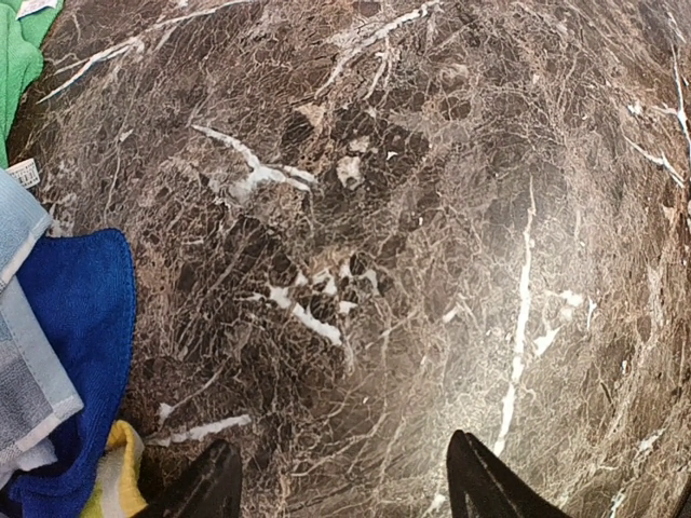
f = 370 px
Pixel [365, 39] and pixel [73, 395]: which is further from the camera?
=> pixel [365, 39]
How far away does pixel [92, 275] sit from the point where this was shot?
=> ~15 cm
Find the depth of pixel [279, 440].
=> ~15 cm
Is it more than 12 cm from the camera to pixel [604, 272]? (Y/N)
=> Y
